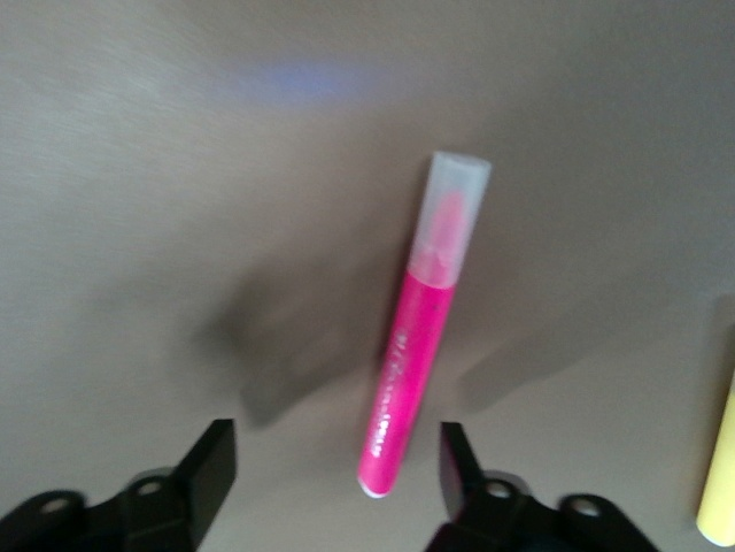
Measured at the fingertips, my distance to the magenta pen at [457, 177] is 103 mm.
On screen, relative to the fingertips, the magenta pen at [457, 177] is higher.
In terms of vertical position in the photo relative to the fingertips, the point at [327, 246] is further up.
